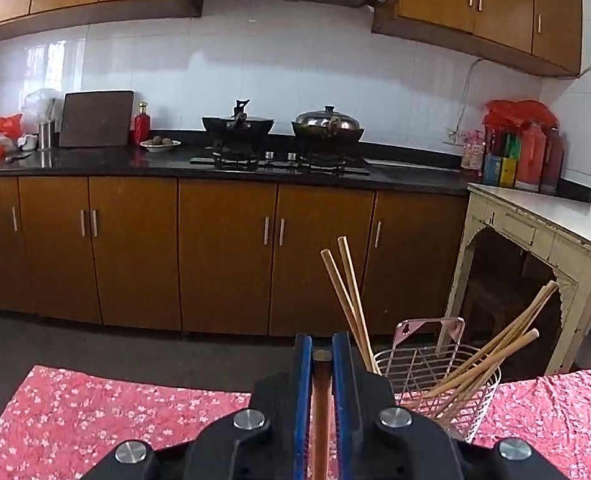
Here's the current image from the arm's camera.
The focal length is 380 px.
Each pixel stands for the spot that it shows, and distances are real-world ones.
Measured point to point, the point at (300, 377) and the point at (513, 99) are 2.3 m apart.
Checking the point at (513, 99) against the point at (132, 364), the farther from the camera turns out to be the point at (513, 99).
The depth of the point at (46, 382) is 0.4 m.
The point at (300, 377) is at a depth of 0.1 m.
